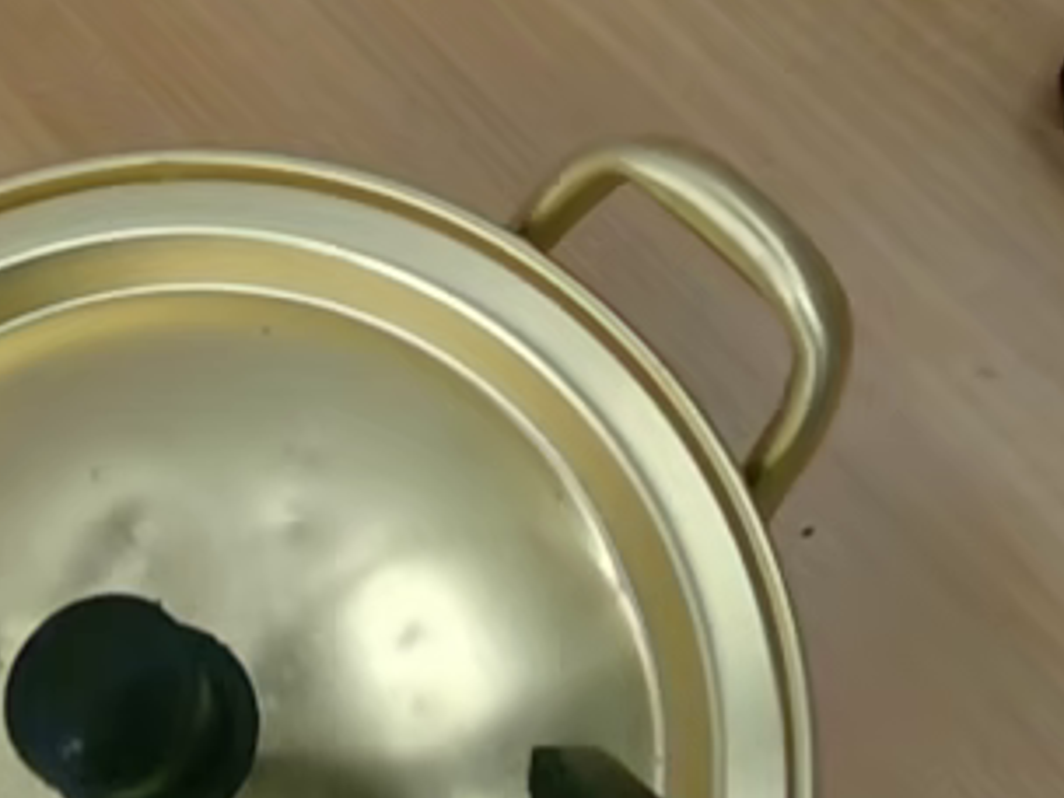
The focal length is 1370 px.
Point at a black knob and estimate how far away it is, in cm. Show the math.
Position in the image: (131, 708)
Edge pixels: (62, 793), (205, 635)
Span in the image = sqrt((205 - 62)^2 + (793 - 635)^2) = 213 px
Physical span: about 2.4 cm
Distance from the camera = focal length * physical span / span in the image = 1370 * 2.4 / 213 = 15.4 cm
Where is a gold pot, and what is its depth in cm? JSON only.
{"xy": [278, 397], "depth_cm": 19.7}
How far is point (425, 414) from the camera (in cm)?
19.6
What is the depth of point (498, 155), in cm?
28.6
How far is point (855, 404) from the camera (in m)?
0.265
